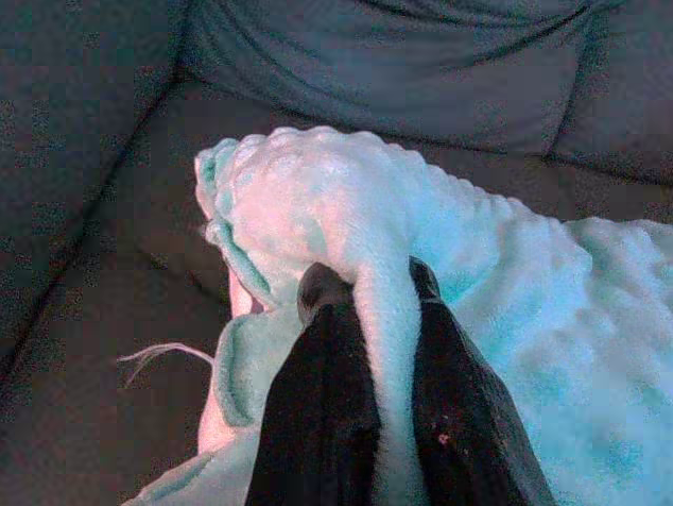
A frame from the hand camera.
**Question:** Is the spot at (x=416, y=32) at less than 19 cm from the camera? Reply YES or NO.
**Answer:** NO

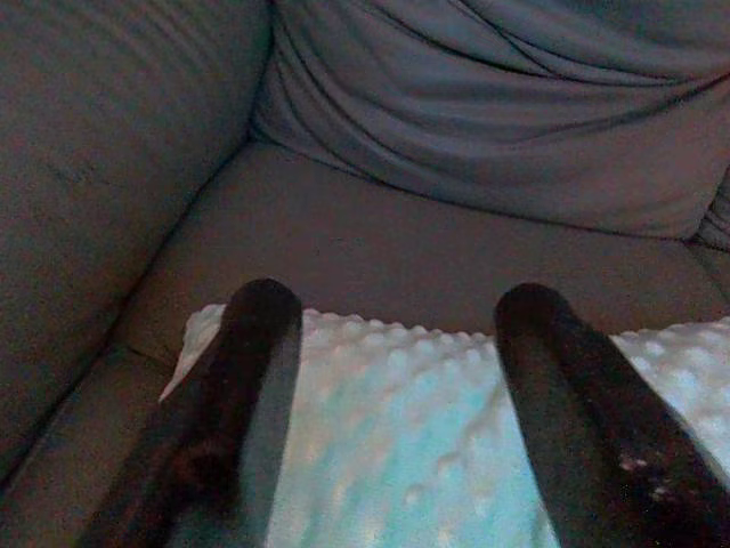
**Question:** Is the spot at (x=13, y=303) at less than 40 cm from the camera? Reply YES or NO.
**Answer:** YES

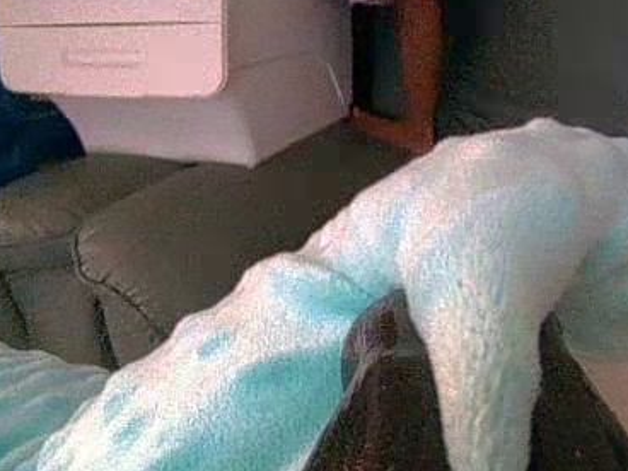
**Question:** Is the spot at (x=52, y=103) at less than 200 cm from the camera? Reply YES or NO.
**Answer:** YES

